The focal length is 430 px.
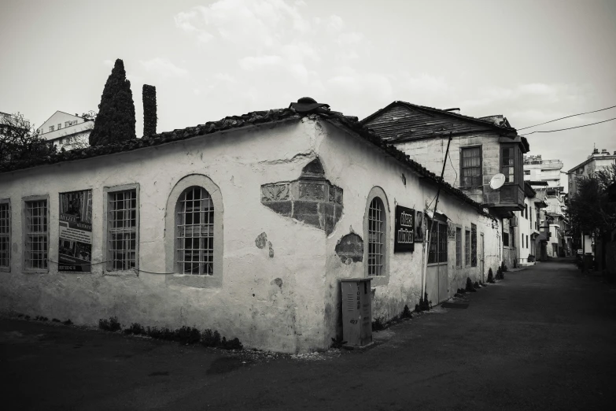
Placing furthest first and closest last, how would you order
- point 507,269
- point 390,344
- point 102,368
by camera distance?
point 507,269 > point 390,344 > point 102,368

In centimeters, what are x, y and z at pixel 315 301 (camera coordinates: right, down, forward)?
(10, 137, 620)

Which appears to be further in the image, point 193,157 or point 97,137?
point 97,137

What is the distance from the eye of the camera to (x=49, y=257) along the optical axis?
9.55 m

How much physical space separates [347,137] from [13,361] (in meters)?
5.91

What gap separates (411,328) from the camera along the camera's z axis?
334 inches

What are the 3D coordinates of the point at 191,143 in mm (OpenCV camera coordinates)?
(-1993, -1057, 7422)

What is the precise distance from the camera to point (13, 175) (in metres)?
10.5

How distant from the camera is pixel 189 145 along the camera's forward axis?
7.45 m

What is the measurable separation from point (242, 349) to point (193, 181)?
2876mm

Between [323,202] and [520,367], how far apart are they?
346cm

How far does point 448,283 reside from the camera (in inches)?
536

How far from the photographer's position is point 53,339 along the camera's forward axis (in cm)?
762

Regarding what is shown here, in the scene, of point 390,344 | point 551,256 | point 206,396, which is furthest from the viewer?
point 551,256

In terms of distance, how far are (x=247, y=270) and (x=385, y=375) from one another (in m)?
2.54

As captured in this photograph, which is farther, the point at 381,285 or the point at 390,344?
the point at 381,285

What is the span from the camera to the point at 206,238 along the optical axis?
7.47 m

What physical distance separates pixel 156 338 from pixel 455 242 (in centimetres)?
1050

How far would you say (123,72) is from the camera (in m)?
16.6

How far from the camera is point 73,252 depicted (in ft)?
29.8

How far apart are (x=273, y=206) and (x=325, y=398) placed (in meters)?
2.89

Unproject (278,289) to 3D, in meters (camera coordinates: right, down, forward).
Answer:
(-0.44, 1.23, 6.35)

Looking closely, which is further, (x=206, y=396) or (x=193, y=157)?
(x=193, y=157)
